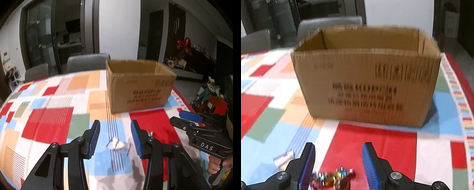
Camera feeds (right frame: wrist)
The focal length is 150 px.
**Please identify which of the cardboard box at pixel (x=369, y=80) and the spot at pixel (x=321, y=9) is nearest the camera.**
That's the cardboard box at pixel (x=369, y=80).

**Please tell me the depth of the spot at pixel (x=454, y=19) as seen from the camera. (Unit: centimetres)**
Maybe 248.0 centimetres.

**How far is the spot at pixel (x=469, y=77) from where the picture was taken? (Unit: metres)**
Maybe 1.652 metres.

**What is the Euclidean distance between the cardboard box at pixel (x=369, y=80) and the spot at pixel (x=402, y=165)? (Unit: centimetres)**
Somewhere around 14.8 centimetres.

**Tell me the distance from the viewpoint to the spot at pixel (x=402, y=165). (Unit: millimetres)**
It's roughly 228 millimetres from the lens.

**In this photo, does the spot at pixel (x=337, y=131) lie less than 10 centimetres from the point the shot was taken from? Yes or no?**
No

